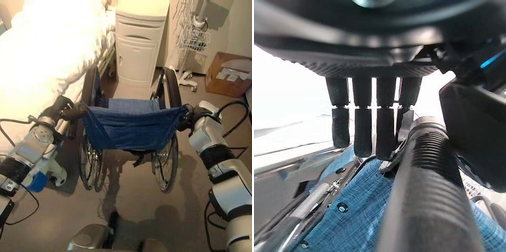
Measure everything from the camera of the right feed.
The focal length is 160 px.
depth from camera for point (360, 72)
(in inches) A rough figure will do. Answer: Approximately 4in
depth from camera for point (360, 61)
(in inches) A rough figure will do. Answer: Approximately 3in
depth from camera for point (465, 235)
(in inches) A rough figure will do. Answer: Approximately 2in
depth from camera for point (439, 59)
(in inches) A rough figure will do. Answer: Approximately 3in
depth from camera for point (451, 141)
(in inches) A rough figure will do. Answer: Approximately 4in
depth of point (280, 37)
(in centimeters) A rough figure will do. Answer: Approximately 6cm
